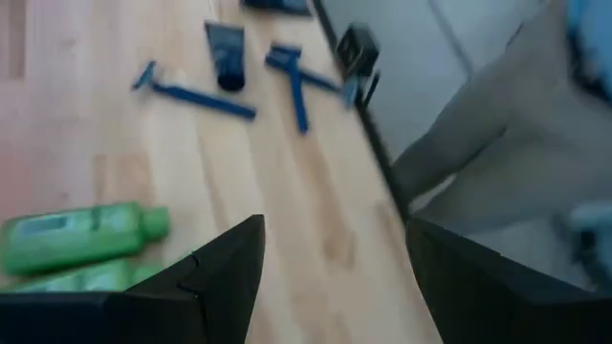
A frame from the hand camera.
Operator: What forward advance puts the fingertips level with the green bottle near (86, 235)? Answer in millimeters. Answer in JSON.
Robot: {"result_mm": 80}
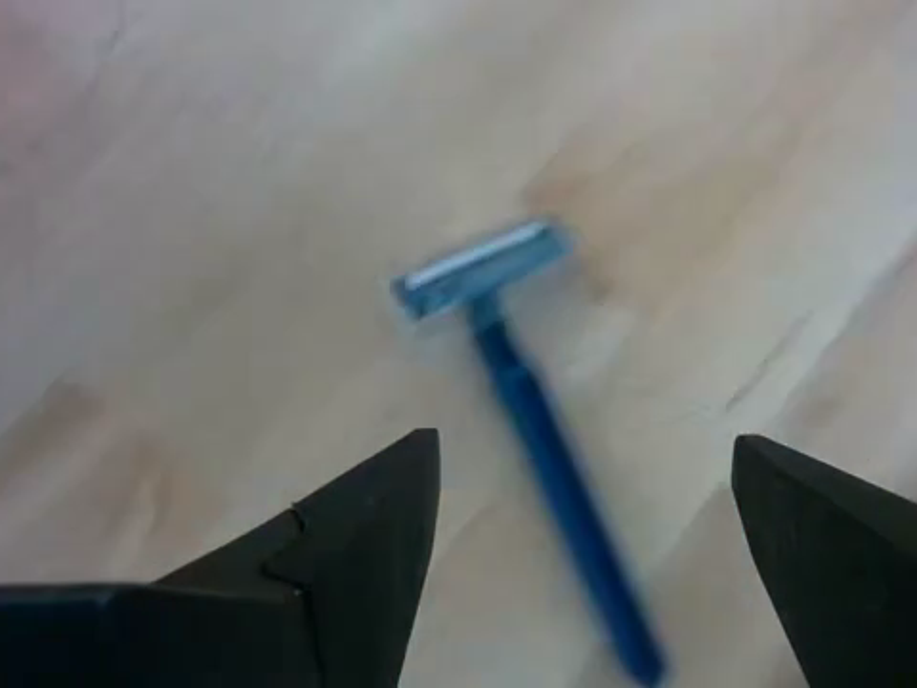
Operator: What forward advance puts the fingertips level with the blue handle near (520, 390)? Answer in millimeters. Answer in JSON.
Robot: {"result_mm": 31}
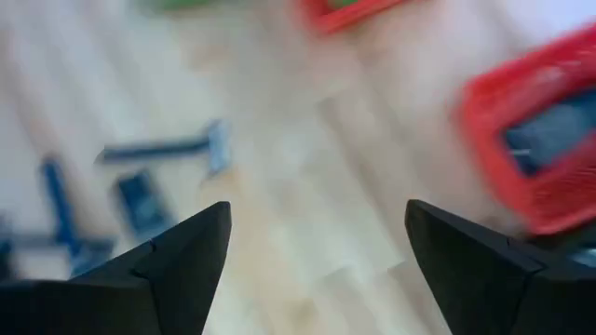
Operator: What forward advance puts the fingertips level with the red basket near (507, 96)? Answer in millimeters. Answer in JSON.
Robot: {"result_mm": 158}
